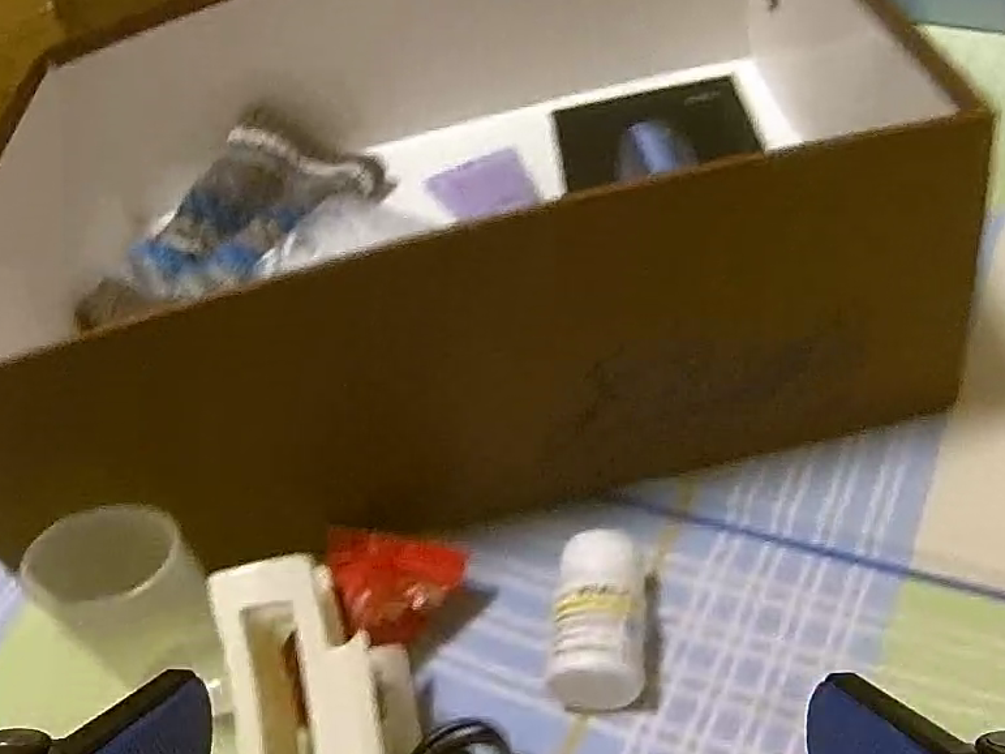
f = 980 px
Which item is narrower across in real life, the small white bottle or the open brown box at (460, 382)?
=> the small white bottle
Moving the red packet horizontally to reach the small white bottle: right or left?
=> right
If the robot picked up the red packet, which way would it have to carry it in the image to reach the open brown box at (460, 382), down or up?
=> up
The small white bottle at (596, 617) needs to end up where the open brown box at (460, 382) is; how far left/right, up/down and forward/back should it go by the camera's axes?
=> 38 mm left; 65 mm up; 6 mm forward
